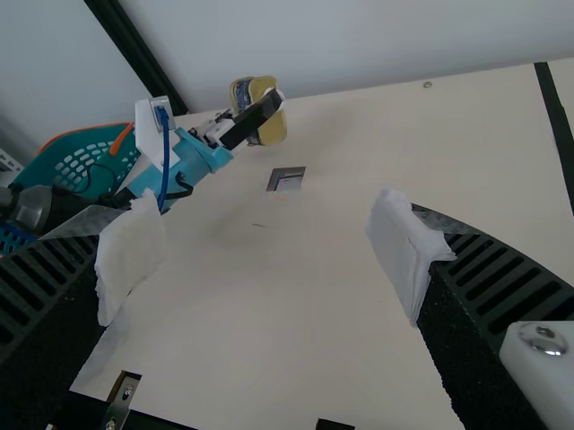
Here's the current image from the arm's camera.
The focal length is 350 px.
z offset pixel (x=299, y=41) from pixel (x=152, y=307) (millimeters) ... 156
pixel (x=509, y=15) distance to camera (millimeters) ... 563
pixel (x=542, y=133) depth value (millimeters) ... 478
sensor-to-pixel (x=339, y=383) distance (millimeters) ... 380
